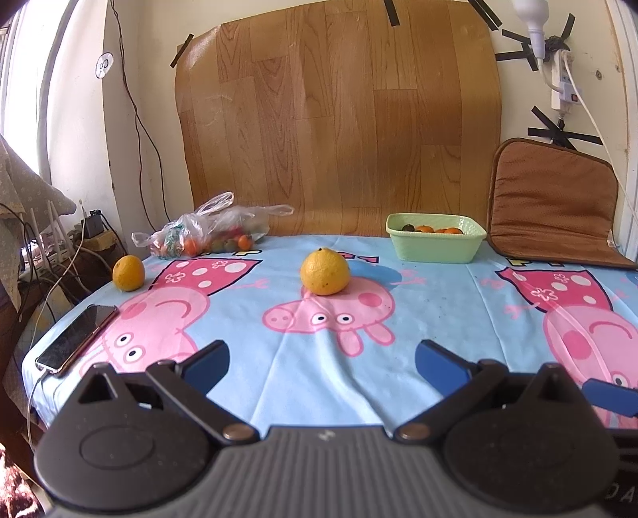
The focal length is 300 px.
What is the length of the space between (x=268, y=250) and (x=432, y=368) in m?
0.485

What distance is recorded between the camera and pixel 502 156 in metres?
0.509

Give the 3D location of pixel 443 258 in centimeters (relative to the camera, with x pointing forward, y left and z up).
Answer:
(45.9, -19.0, 2.5)

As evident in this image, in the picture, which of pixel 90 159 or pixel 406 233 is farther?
pixel 90 159

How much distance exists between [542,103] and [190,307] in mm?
781

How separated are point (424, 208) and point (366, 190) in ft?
0.441

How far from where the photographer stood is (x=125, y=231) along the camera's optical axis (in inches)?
26.08

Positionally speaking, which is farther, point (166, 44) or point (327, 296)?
point (166, 44)

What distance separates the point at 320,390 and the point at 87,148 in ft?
2.800

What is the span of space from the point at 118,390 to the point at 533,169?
2.323ft

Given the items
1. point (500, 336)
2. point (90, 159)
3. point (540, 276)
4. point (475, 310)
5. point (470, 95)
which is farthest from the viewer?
point (90, 159)

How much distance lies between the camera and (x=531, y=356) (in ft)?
0.793

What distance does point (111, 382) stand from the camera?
0.231 feet

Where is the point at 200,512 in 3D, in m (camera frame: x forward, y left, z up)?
(0.034, 0.021, -0.040)

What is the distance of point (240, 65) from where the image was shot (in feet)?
1.765

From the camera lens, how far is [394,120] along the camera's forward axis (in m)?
0.529

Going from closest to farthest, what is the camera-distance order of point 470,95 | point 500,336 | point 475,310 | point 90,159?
point 500,336
point 475,310
point 470,95
point 90,159

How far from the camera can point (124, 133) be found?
1.951ft

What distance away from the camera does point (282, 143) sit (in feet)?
2.024

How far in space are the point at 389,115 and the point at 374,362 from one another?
0.483m

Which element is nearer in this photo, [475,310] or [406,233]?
[475,310]

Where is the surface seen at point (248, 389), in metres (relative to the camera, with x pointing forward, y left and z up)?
(0.250, 0.071, -0.105)

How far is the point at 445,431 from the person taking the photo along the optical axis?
0.059 meters
